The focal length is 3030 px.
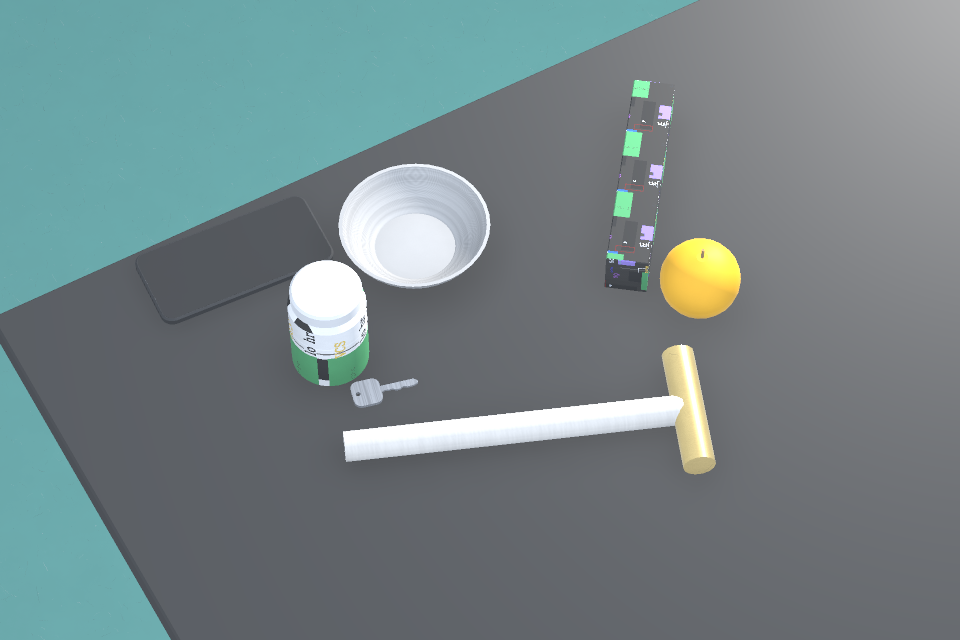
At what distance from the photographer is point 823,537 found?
2441 millimetres

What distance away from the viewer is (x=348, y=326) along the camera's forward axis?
2.456m

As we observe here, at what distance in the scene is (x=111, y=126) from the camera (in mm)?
3791

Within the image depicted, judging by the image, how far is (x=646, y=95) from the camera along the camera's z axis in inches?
103.97

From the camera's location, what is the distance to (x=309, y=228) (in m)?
2.604

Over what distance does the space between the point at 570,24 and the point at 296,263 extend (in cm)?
136.8

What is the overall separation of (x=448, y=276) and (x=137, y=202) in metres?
1.252

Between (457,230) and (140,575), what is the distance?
0.419 meters

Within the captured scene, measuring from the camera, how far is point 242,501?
246.1cm

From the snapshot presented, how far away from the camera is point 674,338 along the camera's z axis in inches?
100.36

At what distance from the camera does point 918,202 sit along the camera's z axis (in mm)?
2628

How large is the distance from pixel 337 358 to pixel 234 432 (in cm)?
10.6

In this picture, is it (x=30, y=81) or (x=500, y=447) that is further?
(x=30, y=81)

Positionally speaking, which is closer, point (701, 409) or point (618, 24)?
point (701, 409)

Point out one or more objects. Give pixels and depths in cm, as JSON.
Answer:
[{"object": "jar", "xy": [328, 323], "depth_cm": 244.4}, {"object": "bowl", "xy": [414, 225], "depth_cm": 261.1}]

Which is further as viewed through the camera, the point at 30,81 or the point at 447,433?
the point at 30,81

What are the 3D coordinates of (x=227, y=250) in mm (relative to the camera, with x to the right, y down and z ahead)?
(-216, -60, 2591)

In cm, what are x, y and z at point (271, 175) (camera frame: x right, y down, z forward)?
(-25.8, -17.9, 374.8)
